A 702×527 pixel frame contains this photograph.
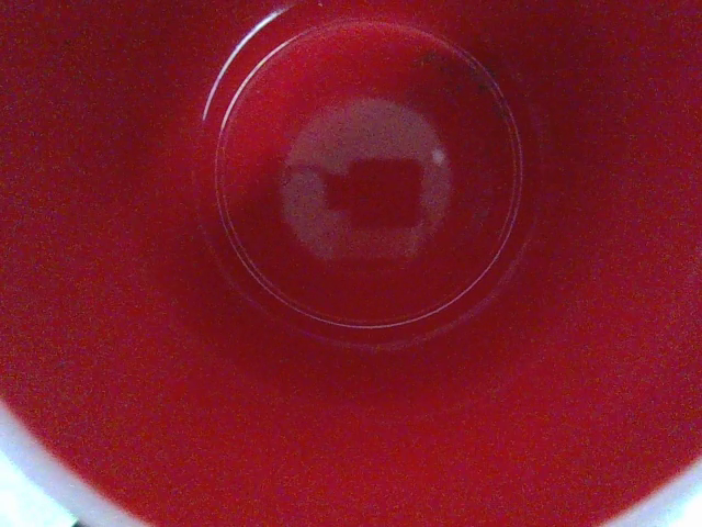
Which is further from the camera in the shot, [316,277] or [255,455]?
[316,277]

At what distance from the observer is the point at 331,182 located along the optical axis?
113 mm

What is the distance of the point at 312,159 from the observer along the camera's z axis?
0.11 m

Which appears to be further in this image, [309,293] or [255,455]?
[309,293]

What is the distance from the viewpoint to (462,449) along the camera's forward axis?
0.232ft

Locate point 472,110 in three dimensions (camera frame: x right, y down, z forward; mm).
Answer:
(30, -38, 108)

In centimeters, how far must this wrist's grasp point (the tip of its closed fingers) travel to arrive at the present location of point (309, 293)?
3.3

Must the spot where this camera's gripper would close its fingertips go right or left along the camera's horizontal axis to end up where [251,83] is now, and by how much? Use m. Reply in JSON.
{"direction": "left", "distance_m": 0.026}

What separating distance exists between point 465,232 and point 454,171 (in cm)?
1.6

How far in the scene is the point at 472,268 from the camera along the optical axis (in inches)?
4.43

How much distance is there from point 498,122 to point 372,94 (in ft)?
0.11

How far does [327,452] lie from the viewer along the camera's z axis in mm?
68

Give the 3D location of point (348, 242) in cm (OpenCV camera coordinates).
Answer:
(-0.1, -0.6, 11.5)

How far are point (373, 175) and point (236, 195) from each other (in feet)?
0.12

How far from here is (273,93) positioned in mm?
107

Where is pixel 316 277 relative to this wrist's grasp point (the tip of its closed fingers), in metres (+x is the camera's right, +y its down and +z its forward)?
(-0.010, -0.026, 0.021)

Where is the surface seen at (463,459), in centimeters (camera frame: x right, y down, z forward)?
(1.8, 3.2, 6.9)

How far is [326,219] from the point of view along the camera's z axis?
0.12 m

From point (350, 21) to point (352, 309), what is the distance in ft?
0.24

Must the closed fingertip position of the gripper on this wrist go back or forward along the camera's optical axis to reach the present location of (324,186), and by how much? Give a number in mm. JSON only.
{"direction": "forward", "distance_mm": 18}

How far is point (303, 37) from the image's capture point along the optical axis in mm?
105

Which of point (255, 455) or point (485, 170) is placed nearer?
point (255, 455)

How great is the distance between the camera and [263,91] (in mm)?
107

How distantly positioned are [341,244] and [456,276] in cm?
3.1
